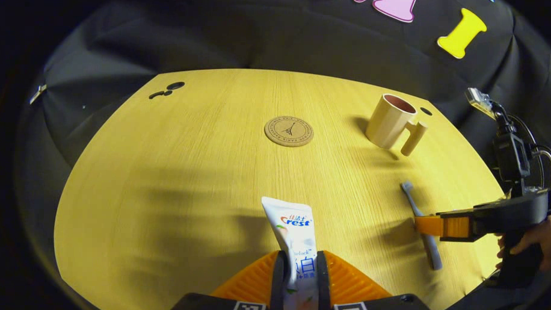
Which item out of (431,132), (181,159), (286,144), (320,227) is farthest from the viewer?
(431,132)

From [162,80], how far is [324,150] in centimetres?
57.1

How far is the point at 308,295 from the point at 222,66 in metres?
0.682

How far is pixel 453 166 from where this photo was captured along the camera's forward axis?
0.344 metres

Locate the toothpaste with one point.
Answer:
[299,262]

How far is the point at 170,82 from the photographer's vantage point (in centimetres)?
50.4

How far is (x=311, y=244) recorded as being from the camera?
0.124 m

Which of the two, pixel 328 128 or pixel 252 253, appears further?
pixel 328 128

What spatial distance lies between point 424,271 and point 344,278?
0.709ft

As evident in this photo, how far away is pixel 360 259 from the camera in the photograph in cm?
19.2

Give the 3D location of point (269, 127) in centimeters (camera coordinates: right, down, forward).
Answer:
(-1.3, -5.9, 36.8)

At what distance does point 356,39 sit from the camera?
1.482 feet

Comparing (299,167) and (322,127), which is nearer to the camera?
(299,167)

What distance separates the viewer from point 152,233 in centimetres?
19.7

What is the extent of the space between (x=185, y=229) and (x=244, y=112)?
28.8cm

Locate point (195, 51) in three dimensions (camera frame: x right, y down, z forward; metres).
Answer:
(-0.269, -0.380, 0.501)

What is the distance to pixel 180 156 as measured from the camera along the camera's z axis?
0.299m

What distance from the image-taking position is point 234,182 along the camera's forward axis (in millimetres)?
275
